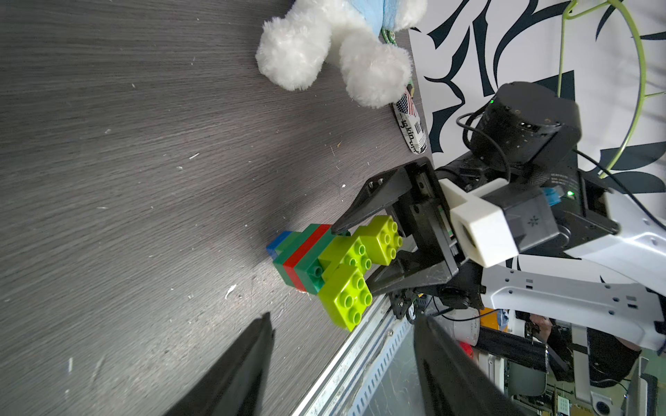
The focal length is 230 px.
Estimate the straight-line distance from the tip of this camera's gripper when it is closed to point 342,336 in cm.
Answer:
31.2

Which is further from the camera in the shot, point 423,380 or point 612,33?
point 612,33

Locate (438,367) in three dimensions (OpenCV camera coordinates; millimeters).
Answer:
(30, 47, 69)

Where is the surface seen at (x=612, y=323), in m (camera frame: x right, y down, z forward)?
(0.360, 0.153, 0.306)

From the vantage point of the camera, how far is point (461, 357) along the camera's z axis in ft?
0.218

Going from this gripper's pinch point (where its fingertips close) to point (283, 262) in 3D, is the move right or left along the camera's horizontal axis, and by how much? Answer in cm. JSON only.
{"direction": "left", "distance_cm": 5.5}

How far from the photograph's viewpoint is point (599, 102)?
477 millimetres

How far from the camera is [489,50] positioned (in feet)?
1.837

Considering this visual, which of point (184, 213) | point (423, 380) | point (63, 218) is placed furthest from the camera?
point (184, 213)

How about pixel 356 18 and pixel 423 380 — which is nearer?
pixel 423 380

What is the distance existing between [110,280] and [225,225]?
94 mm

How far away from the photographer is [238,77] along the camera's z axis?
26.3 centimetres

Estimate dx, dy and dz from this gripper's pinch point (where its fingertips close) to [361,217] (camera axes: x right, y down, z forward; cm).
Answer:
(1.9, -3.7, 10.2)

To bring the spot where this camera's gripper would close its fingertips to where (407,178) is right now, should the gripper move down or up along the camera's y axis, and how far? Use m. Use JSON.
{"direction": "up", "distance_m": 0.068}

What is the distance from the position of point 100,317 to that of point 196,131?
0.162m

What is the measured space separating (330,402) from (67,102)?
428mm

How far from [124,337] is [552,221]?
12.25 inches

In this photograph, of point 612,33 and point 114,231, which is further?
point 612,33

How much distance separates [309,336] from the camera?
0.322m

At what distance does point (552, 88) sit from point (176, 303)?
0.761 m

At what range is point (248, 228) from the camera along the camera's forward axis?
26.4 cm

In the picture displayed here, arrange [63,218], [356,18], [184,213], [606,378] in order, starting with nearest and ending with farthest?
[63,218] < [184,213] < [356,18] < [606,378]

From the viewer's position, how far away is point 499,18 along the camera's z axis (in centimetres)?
53.1

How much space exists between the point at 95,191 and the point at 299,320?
0.245 m

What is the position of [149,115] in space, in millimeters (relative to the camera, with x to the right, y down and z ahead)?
(-167, -70, 204)

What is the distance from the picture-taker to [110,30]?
18.8 centimetres

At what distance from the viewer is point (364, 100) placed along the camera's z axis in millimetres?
284
